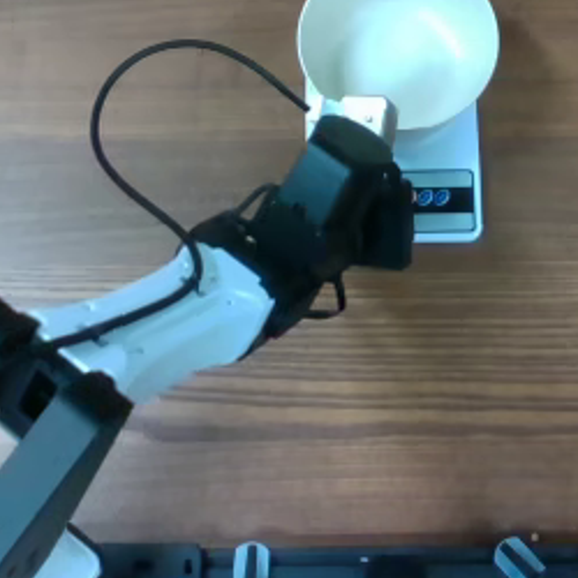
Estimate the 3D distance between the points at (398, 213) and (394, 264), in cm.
4.0
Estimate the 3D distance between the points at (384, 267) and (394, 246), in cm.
1.9
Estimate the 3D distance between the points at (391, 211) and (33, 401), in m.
0.37
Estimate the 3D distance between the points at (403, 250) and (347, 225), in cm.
9.8
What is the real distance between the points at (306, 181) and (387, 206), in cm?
13.2
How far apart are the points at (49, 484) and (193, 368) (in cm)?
15.7
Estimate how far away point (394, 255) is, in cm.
79.8
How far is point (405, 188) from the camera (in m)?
0.79
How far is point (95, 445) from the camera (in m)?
0.44
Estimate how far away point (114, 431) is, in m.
0.45
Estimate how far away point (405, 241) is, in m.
0.79
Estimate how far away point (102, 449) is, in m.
0.45
